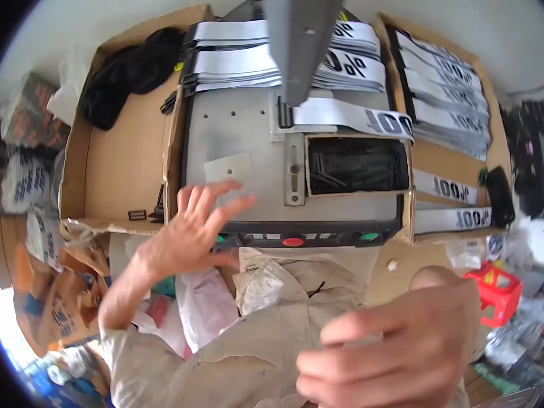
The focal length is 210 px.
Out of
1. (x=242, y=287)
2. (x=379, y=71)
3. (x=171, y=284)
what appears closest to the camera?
(x=379, y=71)

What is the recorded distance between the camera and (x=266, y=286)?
0.447 m

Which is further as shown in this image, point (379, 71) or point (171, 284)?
point (171, 284)

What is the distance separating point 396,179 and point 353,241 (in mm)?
144

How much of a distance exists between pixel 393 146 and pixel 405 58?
22.3 cm

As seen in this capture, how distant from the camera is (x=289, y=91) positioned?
0.187 metres

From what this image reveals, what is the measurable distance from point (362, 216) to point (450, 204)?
0.289 metres

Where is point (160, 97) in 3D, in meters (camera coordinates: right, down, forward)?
(-0.278, -0.255, 0.405)

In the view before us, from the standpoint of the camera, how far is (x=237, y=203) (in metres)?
0.251

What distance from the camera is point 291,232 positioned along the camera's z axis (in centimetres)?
35.1

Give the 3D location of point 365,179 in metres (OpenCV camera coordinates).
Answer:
(0.148, -0.040, 0.306)

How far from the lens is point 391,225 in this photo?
0.318 m

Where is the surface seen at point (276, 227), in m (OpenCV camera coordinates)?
(0.008, 0.039, 0.348)

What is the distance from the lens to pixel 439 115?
316 millimetres

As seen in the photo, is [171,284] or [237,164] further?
[171,284]

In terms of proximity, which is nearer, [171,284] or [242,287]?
[242,287]

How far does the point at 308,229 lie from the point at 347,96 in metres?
0.267

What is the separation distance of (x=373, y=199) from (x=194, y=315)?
716 mm

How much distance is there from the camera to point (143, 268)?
0.236 metres

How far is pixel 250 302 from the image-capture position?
45.1cm

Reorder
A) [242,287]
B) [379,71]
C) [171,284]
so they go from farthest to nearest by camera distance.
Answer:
1. [171,284]
2. [242,287]
3. [379,71]

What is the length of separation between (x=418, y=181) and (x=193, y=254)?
1.524 ft

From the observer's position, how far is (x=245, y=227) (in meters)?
0.365
